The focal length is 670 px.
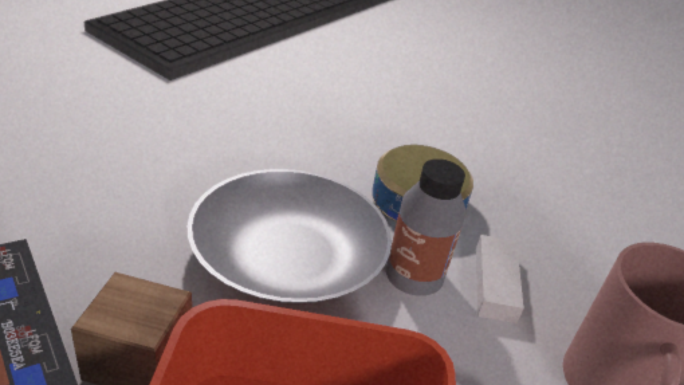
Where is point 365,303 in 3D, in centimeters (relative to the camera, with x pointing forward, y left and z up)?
(48.2, -1.8, -8.2)

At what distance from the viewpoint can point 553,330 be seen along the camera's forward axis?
0.484 metres

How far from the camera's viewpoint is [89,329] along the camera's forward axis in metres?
0.374

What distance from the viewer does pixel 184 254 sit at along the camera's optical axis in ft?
1.640

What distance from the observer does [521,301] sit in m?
0.481

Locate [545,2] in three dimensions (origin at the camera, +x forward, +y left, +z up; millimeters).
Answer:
(1056, -322, 299)

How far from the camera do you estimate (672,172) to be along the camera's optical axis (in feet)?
2.279

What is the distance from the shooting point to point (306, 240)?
1.716 ft

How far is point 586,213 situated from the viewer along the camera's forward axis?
2.005ft

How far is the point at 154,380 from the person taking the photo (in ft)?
1.086

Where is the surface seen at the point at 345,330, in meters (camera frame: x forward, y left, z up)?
(0.378, -0.002, -0.079)

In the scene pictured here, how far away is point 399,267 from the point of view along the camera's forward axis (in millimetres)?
489
